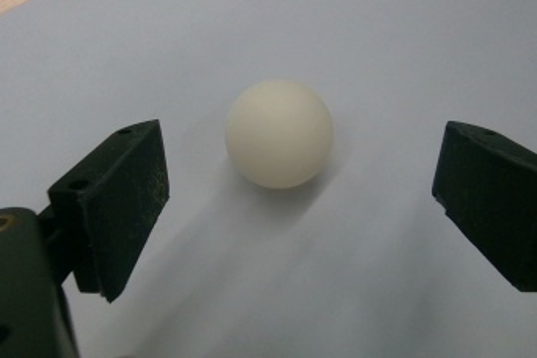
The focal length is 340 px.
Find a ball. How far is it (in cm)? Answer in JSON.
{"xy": [280, 145], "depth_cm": 11.1}
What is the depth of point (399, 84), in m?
0.17
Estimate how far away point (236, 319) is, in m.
0.12
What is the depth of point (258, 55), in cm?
16.7
